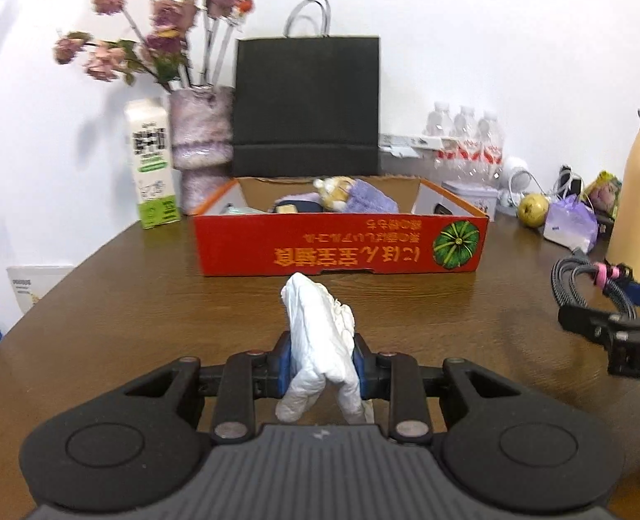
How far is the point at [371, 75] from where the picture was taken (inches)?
18in

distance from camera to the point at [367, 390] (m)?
0.10m

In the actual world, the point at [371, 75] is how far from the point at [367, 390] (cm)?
50cm

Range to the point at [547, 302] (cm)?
27cm

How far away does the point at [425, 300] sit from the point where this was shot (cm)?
29cm

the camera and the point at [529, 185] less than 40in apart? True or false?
true

